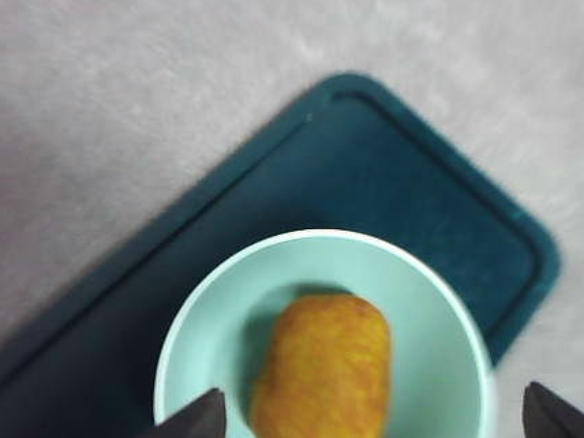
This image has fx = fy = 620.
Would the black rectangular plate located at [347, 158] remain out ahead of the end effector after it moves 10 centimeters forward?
Yes.
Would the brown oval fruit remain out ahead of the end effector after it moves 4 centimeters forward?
Yes.
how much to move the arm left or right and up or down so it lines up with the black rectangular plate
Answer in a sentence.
The alignment correction needed for the black rectangular plate in the gripper's own frame is 1.7 centimeters left and 0.5 centimeters up.
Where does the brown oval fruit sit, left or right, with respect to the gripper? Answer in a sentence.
To bring the tool in line with the brown oval fruit, nudge it left.
